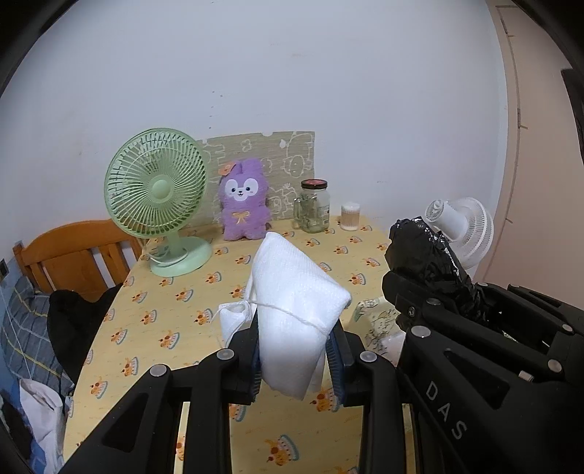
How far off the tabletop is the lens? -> Approx. 280 millimeters.
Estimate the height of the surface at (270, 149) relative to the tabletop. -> Approx. 228 millimeters.
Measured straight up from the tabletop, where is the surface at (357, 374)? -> Approx. 206 millimeters.
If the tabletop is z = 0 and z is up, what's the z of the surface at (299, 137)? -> Approx. 259 millimeters.
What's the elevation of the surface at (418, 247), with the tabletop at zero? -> Approx. 226 millimeters.
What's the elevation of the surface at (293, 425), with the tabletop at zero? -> Approx. 0 millimeters.
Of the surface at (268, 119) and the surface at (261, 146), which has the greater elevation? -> The surface at (268, 119).
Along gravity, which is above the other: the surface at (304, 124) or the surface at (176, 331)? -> The surface at (304, 124).
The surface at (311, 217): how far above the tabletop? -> Approx. 44 millimeters.
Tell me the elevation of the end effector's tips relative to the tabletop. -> Approx. 182 millimeters.
